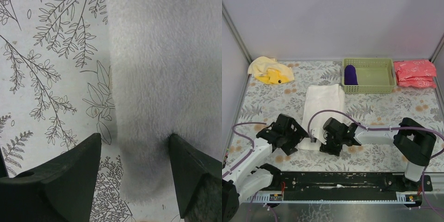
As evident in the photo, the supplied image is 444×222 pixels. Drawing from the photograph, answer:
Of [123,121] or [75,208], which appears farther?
[123,121]

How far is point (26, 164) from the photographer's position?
0.564 feet

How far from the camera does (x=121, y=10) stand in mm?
125

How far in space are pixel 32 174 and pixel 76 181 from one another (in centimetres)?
2.3

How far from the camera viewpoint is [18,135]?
16.5 centimetres

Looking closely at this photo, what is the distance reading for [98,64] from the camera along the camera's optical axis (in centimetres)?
14.4

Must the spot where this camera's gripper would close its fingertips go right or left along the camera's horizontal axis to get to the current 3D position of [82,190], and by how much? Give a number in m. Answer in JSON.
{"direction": "left", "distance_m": 0.032}

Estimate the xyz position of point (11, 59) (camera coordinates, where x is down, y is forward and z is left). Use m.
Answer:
(-0.036, 0.149, 0.069)

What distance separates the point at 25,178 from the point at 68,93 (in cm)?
8.9

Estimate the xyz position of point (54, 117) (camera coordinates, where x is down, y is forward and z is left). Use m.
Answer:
(0.006, 0.158, 0.042)

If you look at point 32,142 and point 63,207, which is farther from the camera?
point 32,142

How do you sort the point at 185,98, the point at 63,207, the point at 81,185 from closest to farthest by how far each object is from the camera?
the point at 63,207 < the point at 81,185 < the point at 185,98

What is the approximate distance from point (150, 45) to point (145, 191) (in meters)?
0.114

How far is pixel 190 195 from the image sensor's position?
87mm

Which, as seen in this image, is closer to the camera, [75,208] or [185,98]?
[75,208]

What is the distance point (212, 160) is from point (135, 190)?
9.0 centimetres

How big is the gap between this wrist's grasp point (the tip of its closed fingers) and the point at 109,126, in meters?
0.021

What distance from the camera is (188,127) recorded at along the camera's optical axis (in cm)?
13.3

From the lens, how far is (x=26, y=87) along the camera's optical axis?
154 mm

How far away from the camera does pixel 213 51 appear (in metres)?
0.117

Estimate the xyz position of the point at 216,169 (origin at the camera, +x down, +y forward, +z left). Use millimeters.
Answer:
(24, 76, -43)

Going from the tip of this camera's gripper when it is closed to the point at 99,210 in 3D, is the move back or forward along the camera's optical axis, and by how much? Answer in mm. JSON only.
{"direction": "forward", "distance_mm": 30}

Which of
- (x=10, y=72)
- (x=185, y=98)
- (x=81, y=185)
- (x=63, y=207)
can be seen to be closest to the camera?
(x=63, y=207)

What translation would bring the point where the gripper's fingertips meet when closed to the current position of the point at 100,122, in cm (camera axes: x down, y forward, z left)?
(-1.0, 0.7, 2.5)

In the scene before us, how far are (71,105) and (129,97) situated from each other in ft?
0.152

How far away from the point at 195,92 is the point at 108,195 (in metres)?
0.113

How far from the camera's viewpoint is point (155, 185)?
157 millimetres
